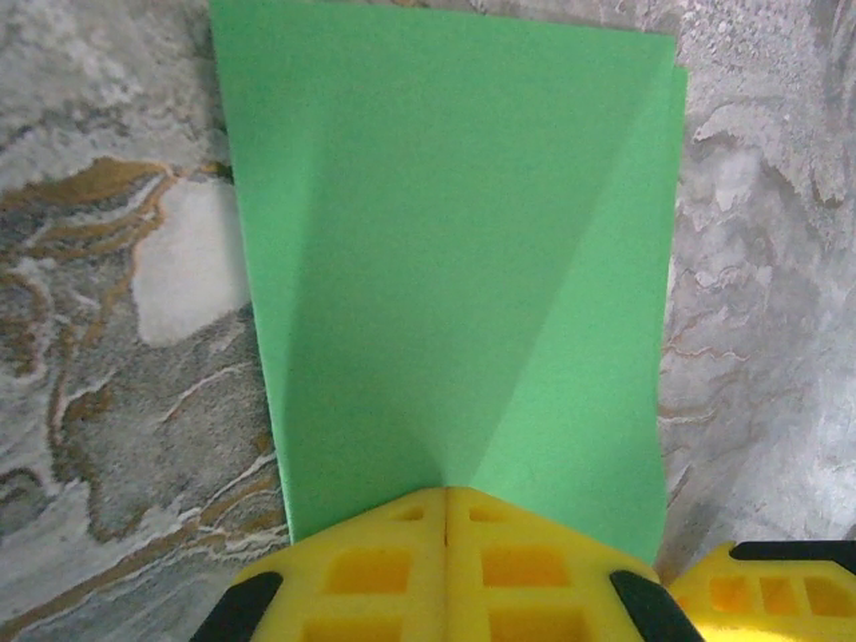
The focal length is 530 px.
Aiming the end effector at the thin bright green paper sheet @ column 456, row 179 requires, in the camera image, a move up.
